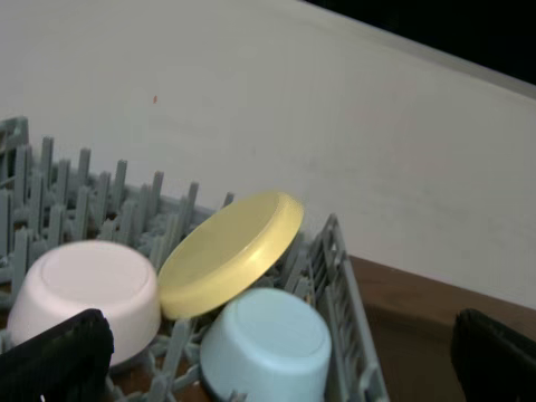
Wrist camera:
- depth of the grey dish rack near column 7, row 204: 364mm
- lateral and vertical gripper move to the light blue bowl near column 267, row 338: 7mm to the left, 155mm down
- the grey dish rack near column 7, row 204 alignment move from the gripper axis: 273mm to the left, 91mm down
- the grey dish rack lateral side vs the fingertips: Left
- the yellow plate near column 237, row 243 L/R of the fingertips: Left
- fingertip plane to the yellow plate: 220mm
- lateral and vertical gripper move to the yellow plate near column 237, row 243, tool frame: 37mm to the left, 115mm down
